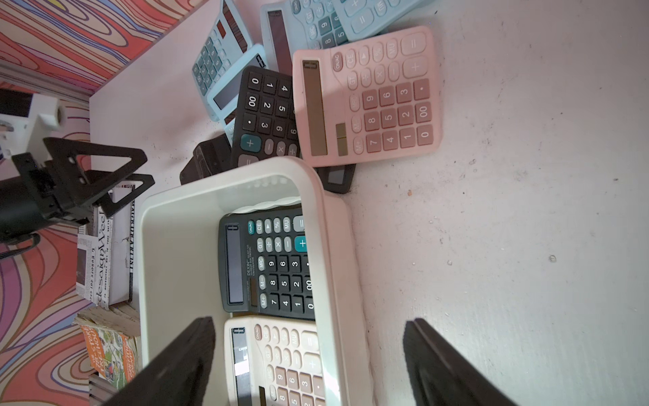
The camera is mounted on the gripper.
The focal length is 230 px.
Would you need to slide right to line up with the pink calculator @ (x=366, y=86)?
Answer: Yes
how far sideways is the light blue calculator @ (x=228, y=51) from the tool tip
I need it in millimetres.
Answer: left: 136
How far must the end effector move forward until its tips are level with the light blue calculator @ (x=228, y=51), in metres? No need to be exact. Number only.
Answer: 0.35
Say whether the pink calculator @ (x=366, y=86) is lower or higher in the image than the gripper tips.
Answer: Higher
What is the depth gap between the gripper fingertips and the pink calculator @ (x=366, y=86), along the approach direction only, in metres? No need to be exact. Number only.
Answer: 0.21
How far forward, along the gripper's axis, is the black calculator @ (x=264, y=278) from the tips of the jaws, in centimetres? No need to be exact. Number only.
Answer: 15
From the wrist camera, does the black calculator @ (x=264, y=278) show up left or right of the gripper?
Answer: left
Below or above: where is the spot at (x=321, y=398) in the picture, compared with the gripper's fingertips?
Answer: Below
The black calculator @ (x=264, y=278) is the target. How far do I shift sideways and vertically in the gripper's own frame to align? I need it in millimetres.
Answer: left: 63, down: 118
